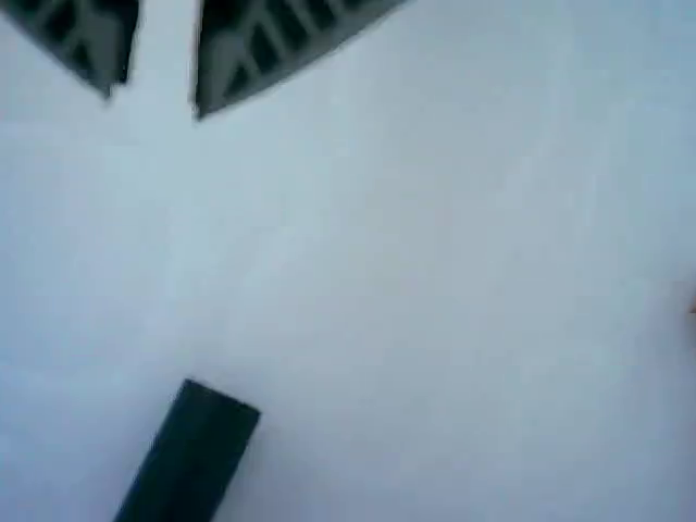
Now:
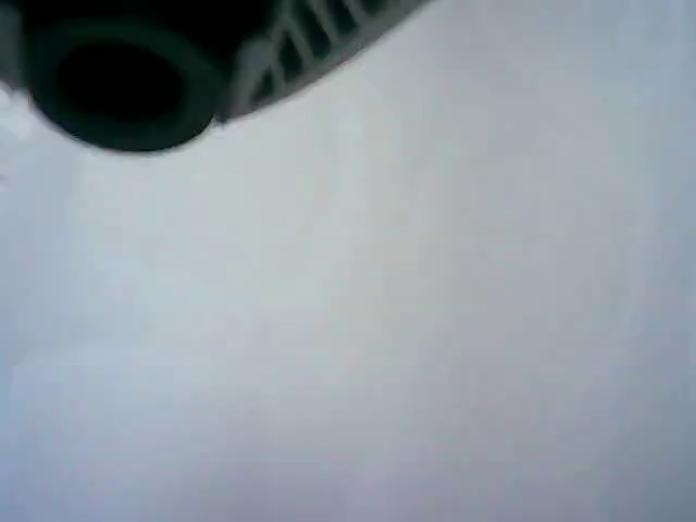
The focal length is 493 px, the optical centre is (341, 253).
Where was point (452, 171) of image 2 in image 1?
[502, 202]
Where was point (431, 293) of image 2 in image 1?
[467, 309]
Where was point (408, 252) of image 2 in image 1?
[452, 269]
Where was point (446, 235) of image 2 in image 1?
[488, 258]
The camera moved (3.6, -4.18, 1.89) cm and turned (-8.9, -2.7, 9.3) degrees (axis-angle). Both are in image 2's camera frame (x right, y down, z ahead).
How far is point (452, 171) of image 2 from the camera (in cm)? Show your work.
Match in image 1: (502, 202)
Lens distortion: small
Without the rotation = (502, 202) rotated by (8.9, 2.7, -9.3) degrees = (517, 92)
Parallax in y = 92 - 171 = -79 px
Pixels from centre = 92 - 253 = -161 px
Depth = (focal length * move down - pixels from centre * move ahead) / parallax = (493 * (-4.18) - (-161) * 1.89) / (-79) = (-2060.74 - (-304.29)) / (-79) = -1756.45 / (-79) = 22.2 cm
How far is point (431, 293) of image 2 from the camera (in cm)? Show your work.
Match in image 1: (467, 309)
Lens distortion: small
Without the rotation = (467, 309) rotated by (8.9, 2.7, -9.3) degrees = (493, 210)
Parallax in y = 210 - 293 = -83 px
Pixels from centre = 210 - 253 = -43 px
Depth = (focal length * move down - pixels from centre * move ahead) / parallax = (493 * (-4.18) - (-43) * 1.89) / (-83) = (-2060.74 - (-81.27)) / (-83) = -1979.47 / (-83) = 23.8 cm
